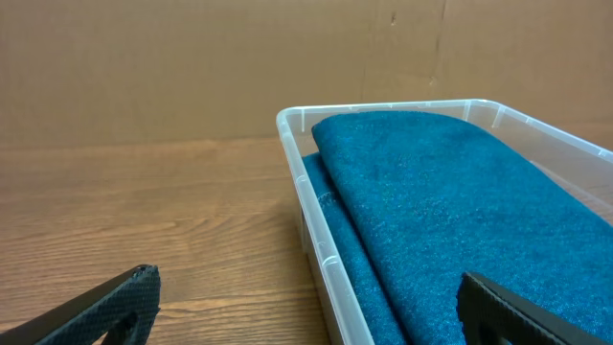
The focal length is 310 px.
To bring the tool in line with the blue cloth at x=456, y=209, nudge it right.
Relative to the camera, the blue cloth at x=456, y=209 sits at a depth of 214 millimetres.
